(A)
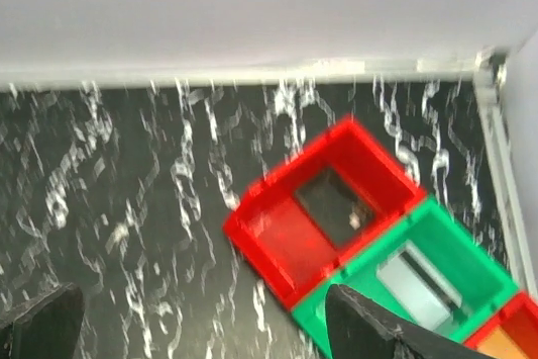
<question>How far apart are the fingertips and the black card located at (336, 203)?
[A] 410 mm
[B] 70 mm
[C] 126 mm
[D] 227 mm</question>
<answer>A</answer>
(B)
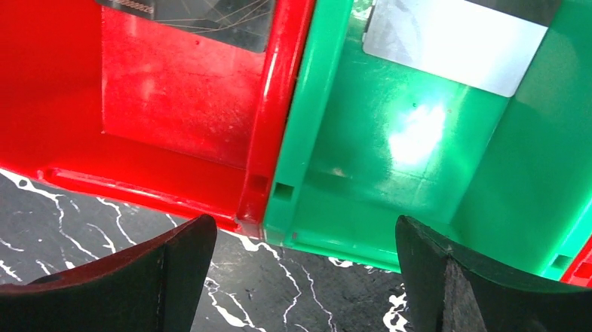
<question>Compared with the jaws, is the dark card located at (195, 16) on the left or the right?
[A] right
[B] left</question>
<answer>B</answer>
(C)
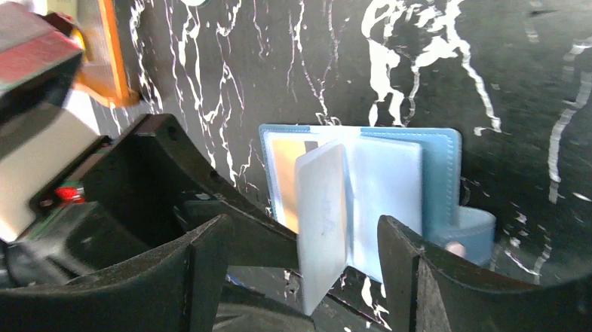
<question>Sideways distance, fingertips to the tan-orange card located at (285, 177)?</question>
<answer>Left by 17 mm.</answer>
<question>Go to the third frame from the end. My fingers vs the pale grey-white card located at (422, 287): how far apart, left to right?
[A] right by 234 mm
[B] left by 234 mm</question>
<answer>A</answer>
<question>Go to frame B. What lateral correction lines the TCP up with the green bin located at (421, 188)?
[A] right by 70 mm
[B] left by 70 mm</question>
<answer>A</answer>
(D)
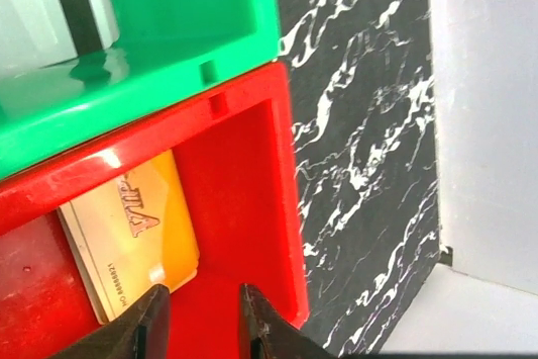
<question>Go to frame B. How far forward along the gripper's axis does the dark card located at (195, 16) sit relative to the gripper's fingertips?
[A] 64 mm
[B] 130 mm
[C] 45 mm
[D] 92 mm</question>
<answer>D</answer>
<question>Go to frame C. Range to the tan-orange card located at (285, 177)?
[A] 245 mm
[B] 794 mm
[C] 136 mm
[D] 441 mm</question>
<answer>A</answer>
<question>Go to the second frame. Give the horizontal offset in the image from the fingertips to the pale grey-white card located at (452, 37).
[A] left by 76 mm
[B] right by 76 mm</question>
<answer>B</answer>
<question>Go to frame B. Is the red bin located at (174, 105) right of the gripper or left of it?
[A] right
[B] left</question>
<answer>B</answer>
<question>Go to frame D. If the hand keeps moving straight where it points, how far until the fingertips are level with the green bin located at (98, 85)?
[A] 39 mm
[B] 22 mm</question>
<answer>B</answer>
